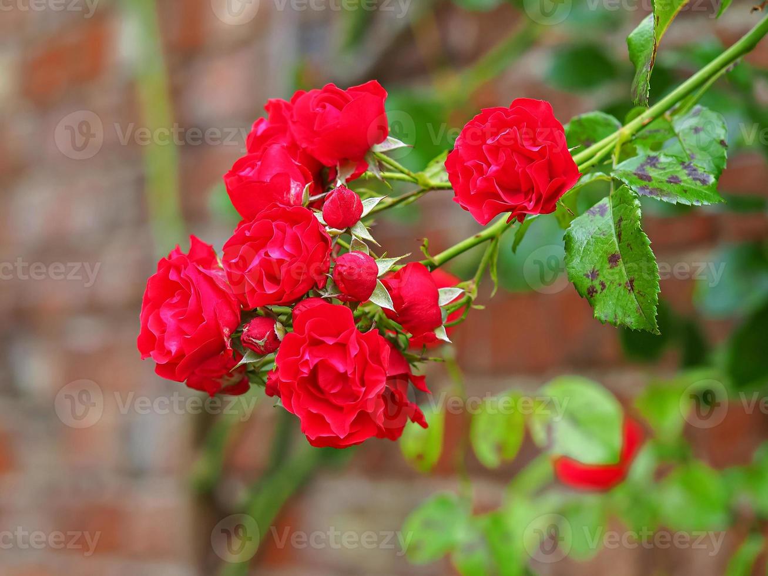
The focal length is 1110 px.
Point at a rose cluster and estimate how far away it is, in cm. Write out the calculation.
Position in the image: (328, 265)
Endpoints: (187, 382), (543, 103)
Apparent size = √((543 - 187)² + (382 - 103)²) = 452 px
Real size ≈ 15.9 cm
Depth = focal length · real size / apparent size = 1110 · 15.9 / 452 = 39.0 cm
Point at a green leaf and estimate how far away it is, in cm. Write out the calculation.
Position in the image: (614, 263)
Endpoints: (599, 203), (631, 327)
Apparent size = √((631 - 599)² + (327 - 203)²) = 128 px
Real size ≈ 4.4 cm
Depth = focal length · real size / apparent size = 1110 · 4.4 / 128 = 38.2 cm
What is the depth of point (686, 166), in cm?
40.2
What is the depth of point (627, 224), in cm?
38.4
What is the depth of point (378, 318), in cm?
40.4
